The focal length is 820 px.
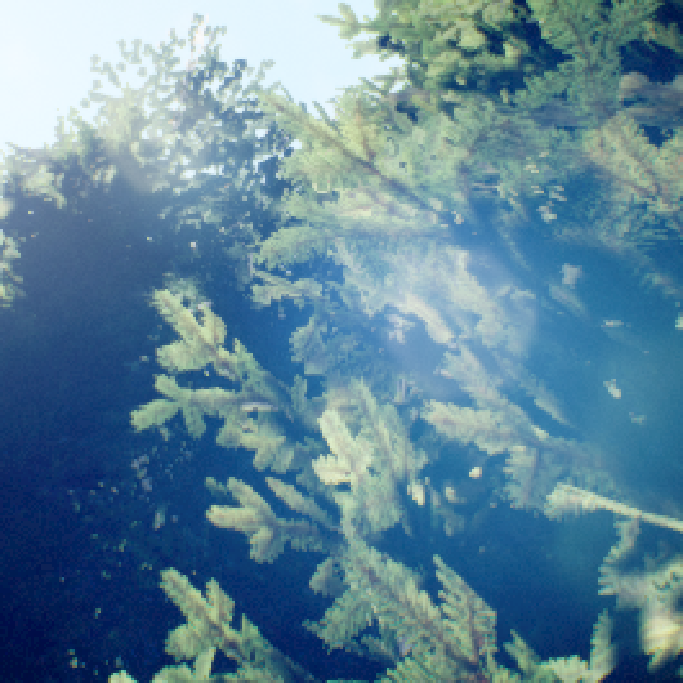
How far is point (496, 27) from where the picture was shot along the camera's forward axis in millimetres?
8552

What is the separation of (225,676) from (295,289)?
113 inches

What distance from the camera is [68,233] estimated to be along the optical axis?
13.8 meters

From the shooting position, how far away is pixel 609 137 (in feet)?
14.2

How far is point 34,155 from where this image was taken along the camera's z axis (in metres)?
15.9

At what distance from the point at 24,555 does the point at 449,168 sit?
8305 millimetres

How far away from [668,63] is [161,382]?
5184 mm

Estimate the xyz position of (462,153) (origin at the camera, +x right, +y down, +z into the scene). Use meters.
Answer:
(0.68, -1.09, 4.61)

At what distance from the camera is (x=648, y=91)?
622 cm

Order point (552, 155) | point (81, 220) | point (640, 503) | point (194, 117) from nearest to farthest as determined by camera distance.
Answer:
point (640, 503)
point (552, 155)
point (81, 220)
point (194, 117)

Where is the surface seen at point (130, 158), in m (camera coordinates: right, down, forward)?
(-4.01, -3.50, 14.98)

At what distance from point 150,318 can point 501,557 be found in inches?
361

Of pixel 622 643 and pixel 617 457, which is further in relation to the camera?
pixel 617 457

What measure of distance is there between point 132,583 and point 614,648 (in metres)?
6.38

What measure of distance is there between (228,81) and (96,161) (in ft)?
30.8

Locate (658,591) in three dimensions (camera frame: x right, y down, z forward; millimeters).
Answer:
(1257, 963, 3602)

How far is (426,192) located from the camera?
4.60m

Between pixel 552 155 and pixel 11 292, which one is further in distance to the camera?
pixel 11 292

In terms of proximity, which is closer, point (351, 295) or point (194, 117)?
point (351, 295)

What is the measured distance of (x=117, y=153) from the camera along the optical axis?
1651cm

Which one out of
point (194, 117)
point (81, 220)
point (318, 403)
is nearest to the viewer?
point (318, 403)

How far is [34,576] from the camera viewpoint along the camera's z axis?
11.3m

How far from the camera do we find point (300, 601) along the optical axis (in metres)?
8.69
